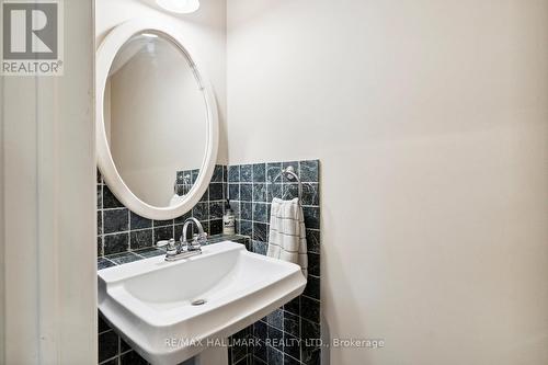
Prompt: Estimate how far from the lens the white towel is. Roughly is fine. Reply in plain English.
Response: Depth: 1126 mm.

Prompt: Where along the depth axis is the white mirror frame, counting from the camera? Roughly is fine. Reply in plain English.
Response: Looks like 1074 mm.

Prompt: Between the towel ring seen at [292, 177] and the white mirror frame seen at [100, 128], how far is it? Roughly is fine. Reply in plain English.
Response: I get 717 mm.

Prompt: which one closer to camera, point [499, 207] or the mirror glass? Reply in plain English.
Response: Point [499, 207] is closer.

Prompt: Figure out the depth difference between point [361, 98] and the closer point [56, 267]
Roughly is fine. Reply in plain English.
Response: Just about 611 mm.

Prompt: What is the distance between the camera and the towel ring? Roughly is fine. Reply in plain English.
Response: Estimated at 1222 mm.

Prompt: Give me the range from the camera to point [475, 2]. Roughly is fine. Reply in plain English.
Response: Roughly 853 mm.

